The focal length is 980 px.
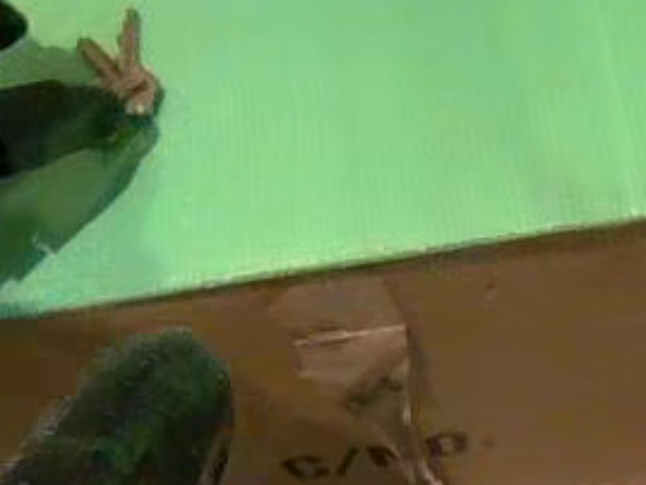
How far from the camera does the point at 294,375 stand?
0.421 metres

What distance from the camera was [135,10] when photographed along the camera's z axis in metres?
0.380

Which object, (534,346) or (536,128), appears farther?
(534,346)

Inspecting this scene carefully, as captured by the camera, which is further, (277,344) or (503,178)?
(277,344)

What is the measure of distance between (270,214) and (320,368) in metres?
0.105

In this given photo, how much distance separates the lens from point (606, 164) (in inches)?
12.57

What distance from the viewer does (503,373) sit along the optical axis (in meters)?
0.441

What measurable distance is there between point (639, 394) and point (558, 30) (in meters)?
0.230

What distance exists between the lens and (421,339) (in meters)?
0.401

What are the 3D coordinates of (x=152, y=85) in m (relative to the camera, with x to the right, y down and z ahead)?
(-0.059, -0.054, 0.358)

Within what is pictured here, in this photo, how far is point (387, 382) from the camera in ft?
1.443

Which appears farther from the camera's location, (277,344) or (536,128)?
(277,344)

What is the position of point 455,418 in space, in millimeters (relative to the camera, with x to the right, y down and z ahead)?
(68, 91, 496)

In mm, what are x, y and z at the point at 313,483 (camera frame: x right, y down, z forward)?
(-6, 145, 580)

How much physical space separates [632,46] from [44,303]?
218 mm

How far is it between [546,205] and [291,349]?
0.130 m

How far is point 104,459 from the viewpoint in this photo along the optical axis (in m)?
0.074

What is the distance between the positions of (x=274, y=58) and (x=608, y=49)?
0.117m

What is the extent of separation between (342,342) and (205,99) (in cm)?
10.9

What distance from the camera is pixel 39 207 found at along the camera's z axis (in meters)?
0.355

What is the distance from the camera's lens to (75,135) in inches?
14.32
